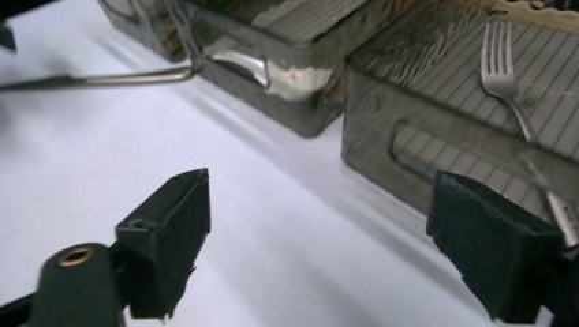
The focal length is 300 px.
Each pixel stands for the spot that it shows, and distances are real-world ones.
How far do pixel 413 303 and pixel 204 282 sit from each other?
10.9 centimetres

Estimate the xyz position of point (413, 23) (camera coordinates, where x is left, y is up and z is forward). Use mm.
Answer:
(-74, 84, 176)

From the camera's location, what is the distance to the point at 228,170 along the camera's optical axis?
8.18 inches

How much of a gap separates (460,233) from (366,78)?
0.259 ft

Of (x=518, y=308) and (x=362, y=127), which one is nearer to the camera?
(x=518, y=308)

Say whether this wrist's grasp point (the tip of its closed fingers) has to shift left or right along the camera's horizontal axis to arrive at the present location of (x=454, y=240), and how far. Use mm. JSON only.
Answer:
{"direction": "right", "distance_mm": 39}

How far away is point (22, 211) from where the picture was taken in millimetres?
208

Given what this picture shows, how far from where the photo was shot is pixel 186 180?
0.281 ft

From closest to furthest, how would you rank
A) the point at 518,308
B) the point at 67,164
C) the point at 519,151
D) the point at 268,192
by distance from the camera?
the point at 518,308 → the point at 519,151 → the point at 268,192 → the point at 67,164

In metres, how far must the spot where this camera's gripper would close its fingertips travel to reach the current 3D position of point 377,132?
0.060

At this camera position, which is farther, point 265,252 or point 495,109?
point 495,109

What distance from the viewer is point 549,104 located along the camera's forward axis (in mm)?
212

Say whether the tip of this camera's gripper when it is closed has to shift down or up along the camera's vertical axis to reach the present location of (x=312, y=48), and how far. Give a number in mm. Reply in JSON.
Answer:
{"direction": "up", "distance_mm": 69}

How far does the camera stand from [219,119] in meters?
0.241

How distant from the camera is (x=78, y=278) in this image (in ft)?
0.179

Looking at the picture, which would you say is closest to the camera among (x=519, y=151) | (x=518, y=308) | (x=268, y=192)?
(x=518, y=308)

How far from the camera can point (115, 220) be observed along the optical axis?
194 millimetres

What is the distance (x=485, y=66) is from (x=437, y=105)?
0.170m

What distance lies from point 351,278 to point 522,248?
4.10 inches

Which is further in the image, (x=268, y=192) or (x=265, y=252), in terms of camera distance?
(x=268, y=192)

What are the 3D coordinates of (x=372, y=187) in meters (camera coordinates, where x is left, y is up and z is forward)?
(-0.052, -0.015, 0.188)

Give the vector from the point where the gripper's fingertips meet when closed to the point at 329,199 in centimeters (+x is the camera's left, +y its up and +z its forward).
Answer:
(-1.6, -1.6, 7.3)

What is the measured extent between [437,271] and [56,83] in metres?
0.372

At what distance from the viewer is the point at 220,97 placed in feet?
0.845

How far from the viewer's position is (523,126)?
0.657 feet

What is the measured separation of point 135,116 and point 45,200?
0.301ft

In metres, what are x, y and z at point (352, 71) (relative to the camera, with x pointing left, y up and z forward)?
(-0.030, 0.043, 0.138)
